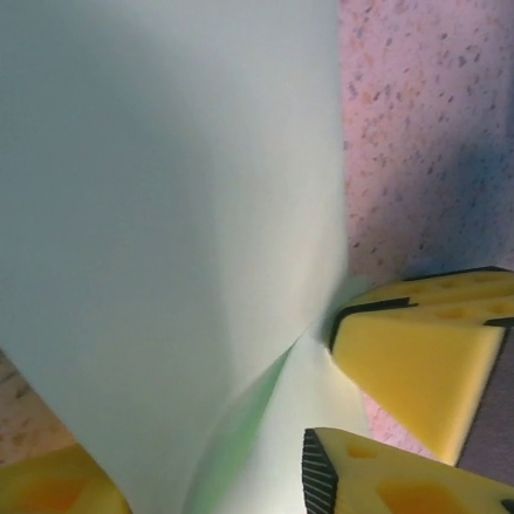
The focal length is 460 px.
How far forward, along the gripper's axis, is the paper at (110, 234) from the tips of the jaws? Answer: roughly 1.2 centimetres
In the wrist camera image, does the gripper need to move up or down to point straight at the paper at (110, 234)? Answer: up
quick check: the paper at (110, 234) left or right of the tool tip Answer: left
